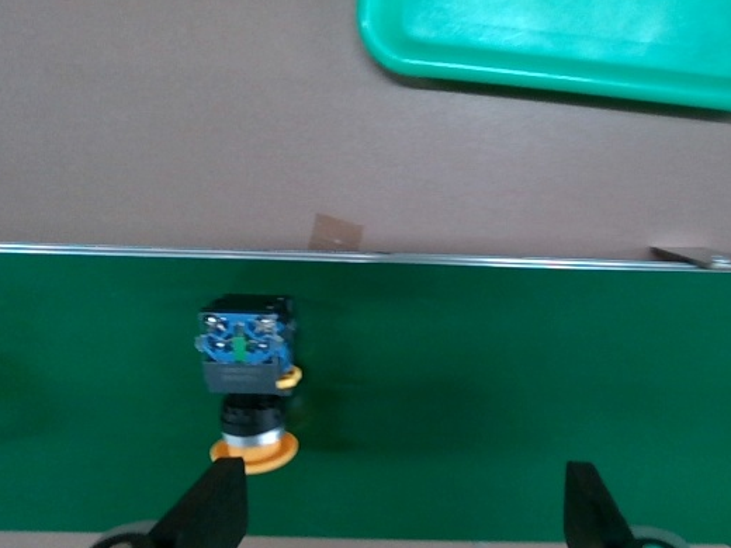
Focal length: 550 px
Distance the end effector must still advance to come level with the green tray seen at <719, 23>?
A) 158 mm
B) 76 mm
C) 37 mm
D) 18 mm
A)

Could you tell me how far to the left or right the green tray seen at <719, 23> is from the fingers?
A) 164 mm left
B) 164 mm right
B)

